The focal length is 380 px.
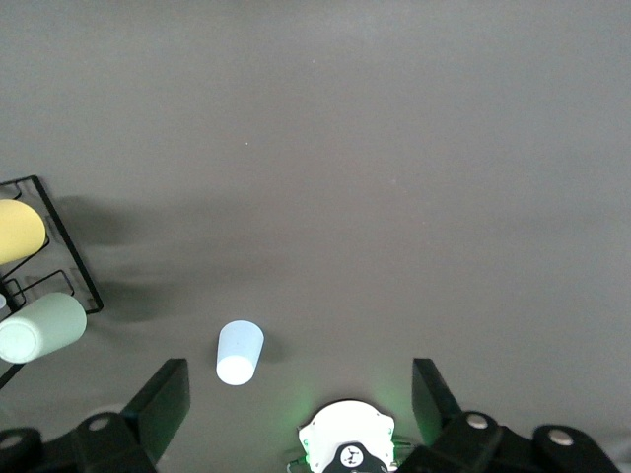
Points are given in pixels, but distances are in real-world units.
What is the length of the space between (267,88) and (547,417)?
0.85m

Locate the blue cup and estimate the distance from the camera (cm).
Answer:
(239,353), 57.7 cm

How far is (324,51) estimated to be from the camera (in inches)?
19.59

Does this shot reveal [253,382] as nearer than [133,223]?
No

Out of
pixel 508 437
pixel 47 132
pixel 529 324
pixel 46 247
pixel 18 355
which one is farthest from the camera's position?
pixel 529 324

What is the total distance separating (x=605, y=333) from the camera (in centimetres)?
72.1

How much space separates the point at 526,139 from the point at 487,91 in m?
0.10

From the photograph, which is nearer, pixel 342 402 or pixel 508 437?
pixel 508 437

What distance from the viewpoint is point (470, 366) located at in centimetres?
72.6

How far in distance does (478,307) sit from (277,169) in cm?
42.8

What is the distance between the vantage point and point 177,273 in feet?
1.99

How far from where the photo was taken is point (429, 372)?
0.441 ft

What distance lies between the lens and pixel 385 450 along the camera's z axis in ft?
2.21

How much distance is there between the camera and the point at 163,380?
13.1 centimetres

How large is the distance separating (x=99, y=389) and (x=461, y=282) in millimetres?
671

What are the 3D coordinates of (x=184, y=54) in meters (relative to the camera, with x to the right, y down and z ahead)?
(-0.171, -0.235, 0.486)

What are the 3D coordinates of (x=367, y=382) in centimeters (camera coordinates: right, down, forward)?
(9.3, 27.5, 72.2)

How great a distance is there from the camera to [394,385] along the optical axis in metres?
0.73

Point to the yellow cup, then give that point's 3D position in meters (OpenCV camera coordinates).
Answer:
(19, 230), at (-0.359, -0.009, 0.454)

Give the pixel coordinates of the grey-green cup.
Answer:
(41, 328)
